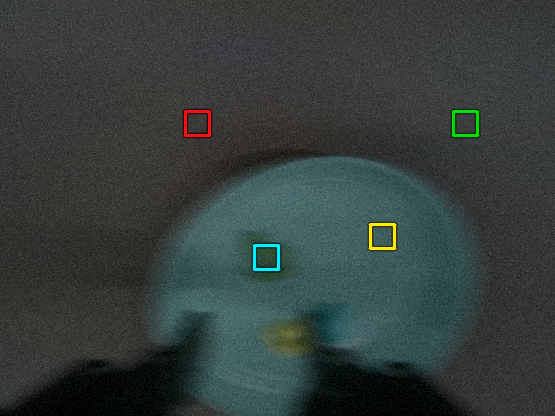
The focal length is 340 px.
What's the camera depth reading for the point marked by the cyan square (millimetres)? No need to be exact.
212

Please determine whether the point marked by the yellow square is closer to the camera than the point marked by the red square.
no

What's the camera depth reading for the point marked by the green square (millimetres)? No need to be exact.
201

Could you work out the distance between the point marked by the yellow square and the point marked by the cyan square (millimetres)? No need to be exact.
75

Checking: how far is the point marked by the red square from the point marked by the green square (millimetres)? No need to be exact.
159

